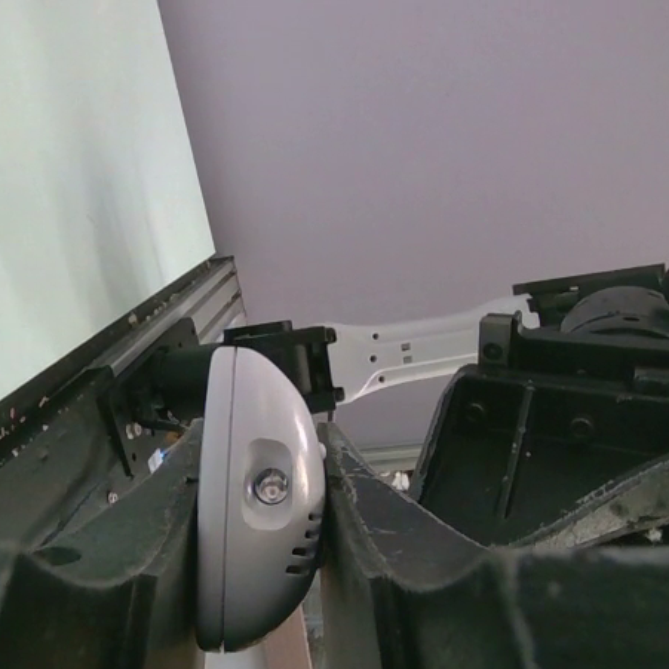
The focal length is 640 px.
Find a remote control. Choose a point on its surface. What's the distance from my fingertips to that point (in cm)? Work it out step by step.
Where the fingertips would meet: pixel (269, 435), depth ≈ 14.9 cm
Remote control: pixel (258, 516), depth ≈ 9.6 cm
Ahead = object depth - fingertip depth = 9.6 - 14.9 = -5.3 cm
Right of the fingertips ≈ -0.1 cm
Down from the fingertips ≈ 0.6 cm
Straight-line distance = √(ahead² + right² + down²) = √((-5.3)² + (-0.1)² + 0.6²) = 5.3 cm
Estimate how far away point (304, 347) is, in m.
0.49
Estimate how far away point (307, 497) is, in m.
0.10
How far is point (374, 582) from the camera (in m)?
0.07
